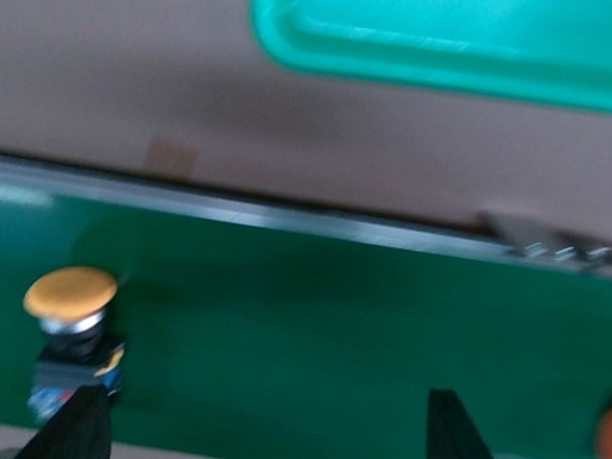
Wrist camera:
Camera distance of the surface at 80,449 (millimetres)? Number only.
134
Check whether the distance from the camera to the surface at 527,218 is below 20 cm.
no
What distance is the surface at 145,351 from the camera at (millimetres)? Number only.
292
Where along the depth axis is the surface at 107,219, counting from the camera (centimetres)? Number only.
26.6
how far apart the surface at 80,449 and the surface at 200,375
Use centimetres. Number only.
16.4
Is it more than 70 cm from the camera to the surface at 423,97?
no
